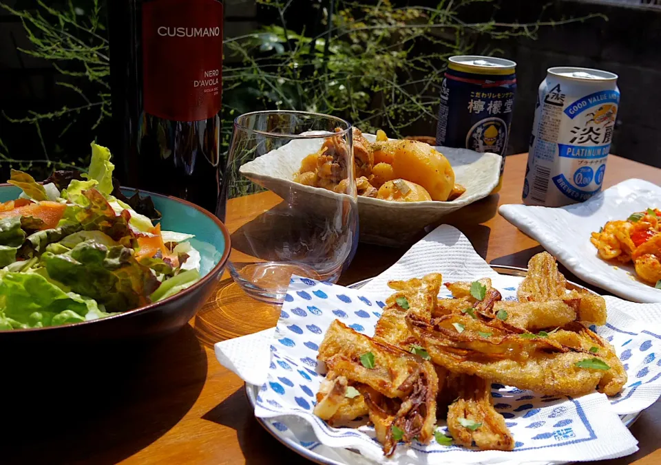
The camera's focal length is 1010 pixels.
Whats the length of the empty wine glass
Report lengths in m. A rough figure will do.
0.12m
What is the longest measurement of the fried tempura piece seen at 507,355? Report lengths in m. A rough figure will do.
0.12m
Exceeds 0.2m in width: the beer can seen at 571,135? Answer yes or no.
no
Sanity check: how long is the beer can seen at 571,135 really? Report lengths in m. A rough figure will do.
0.12m
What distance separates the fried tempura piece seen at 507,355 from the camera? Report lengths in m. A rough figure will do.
0.58m
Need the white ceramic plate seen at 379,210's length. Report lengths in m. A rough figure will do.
0.19m
